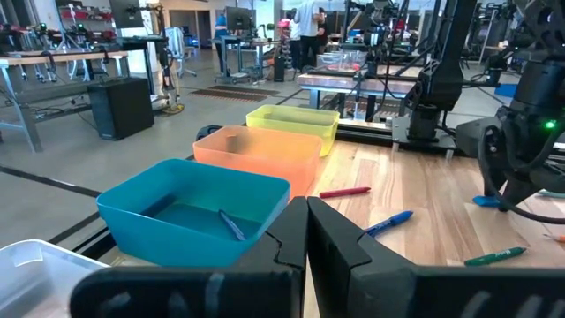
**Question:** Under 24 centimeters from the camera, the point at column 404, row 239? Yes or no?
**Answer:** no

**Question:** how far away is the point at column 52, row 168 from the camera in this shot
Measure in cm.
**Answer:** 248.3 centimeters

**Question:** the point at column 230, row 195 further than 70 centimeters from cam
Yes or no?
**Answer:** no

